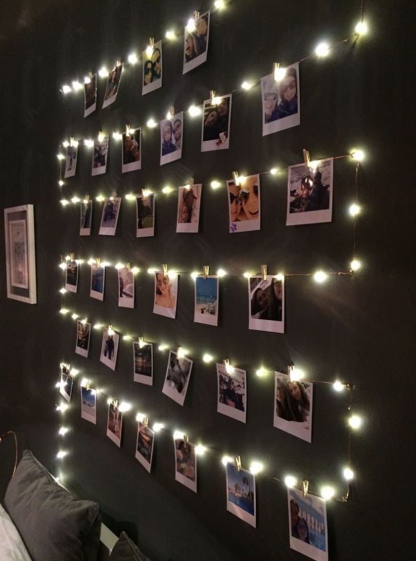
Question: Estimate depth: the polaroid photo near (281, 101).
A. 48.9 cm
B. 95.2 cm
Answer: B

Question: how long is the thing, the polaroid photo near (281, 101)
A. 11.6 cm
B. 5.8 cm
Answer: A

